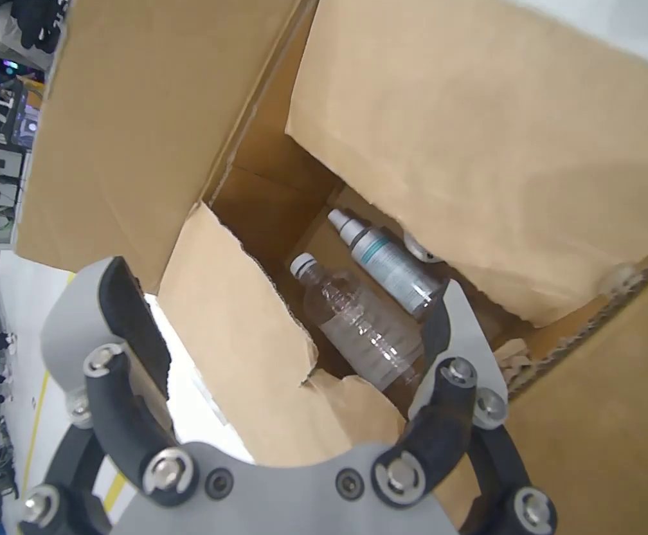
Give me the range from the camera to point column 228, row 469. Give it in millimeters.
about 58 millimeters
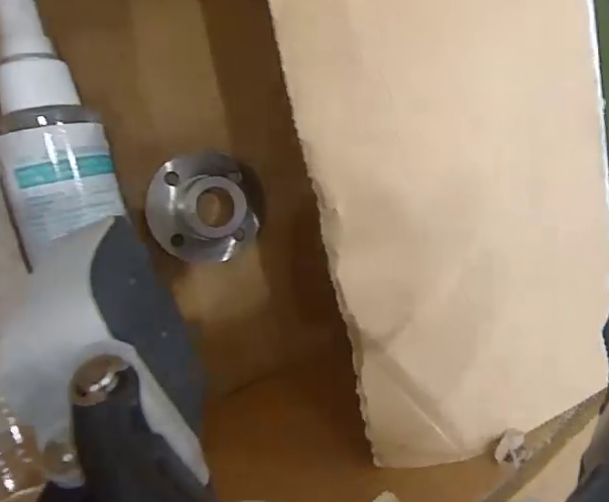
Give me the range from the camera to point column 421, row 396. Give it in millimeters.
about 166 millimeters
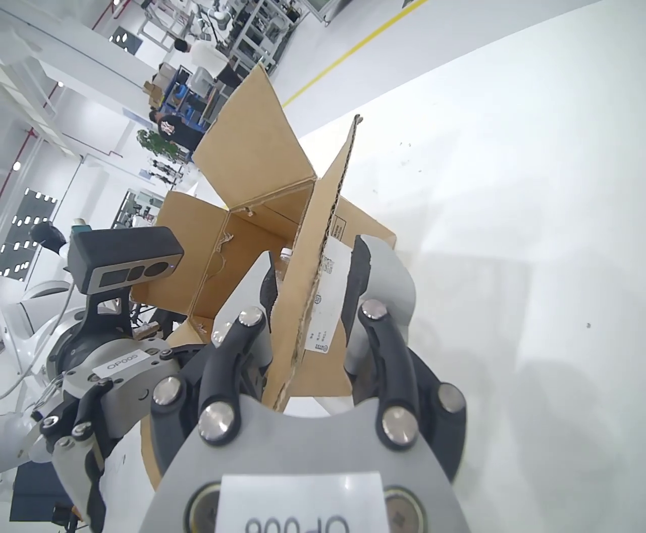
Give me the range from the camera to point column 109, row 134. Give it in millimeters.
about 5677 millimeters
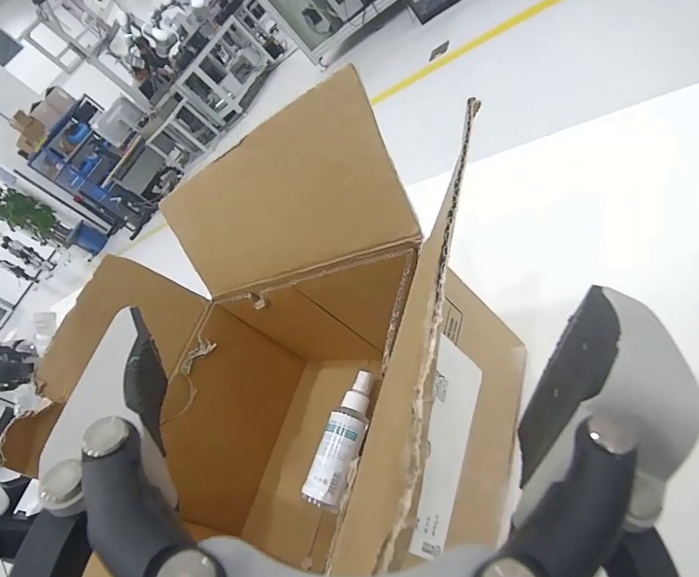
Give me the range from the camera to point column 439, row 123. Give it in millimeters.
about 1961 millimeters
